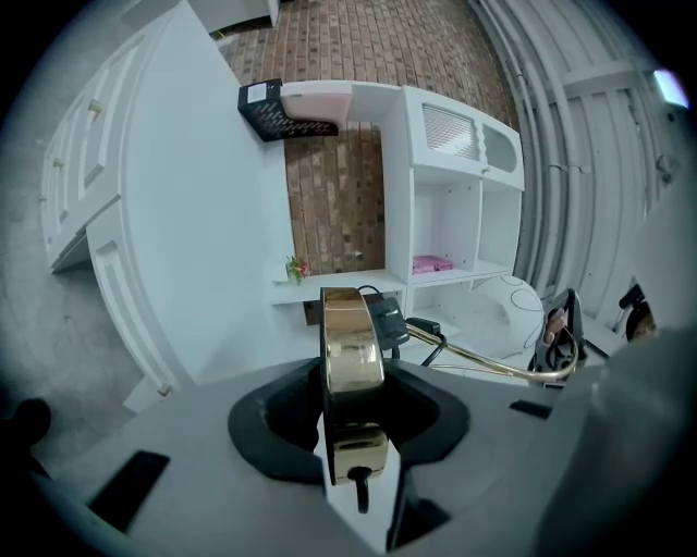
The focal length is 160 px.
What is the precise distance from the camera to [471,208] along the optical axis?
1.869 ft

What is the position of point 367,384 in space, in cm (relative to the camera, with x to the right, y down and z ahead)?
(1.0, 6.0, 8.2)

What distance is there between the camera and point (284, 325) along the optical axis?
0.67 meters

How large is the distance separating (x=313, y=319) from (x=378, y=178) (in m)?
0.79

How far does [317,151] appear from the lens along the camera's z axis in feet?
2.12

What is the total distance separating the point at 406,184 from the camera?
48.6cm

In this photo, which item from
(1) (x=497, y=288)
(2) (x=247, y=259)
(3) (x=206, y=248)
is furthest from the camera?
(1) (x=497, y=288)

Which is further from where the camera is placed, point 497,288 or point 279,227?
point 497,288

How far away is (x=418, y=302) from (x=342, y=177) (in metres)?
0.78

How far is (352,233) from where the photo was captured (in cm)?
80.4

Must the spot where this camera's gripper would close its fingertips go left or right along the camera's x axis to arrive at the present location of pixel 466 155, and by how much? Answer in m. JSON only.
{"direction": "right", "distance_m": 0.419}

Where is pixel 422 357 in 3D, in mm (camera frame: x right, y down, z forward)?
(400, 444, 817)

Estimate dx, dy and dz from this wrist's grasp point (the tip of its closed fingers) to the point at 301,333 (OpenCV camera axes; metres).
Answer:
(-0.250, 0.227, 0.670)

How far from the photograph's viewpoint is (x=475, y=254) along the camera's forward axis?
1.933 feet

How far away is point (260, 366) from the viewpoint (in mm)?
413

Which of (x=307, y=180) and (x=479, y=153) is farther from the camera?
(x=307, y=180)

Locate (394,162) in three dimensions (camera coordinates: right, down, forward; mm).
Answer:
(171, -436, 538)

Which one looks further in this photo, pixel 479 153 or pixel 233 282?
pixel 479 153

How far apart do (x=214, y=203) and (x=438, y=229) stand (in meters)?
0.91

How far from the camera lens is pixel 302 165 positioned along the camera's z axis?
658mm

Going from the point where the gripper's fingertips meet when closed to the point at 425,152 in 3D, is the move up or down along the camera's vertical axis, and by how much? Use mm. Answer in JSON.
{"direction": "up", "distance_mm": 448}

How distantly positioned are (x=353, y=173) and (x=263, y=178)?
1.330ft

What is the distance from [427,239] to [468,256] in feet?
0.75

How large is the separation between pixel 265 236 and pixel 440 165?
0.66 m

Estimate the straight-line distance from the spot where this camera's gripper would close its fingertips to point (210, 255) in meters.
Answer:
0.34

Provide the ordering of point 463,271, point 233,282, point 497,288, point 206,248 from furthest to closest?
point 497,288 → point 463,271 → point 233,282 → point 206,248

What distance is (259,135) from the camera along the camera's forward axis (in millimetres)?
461
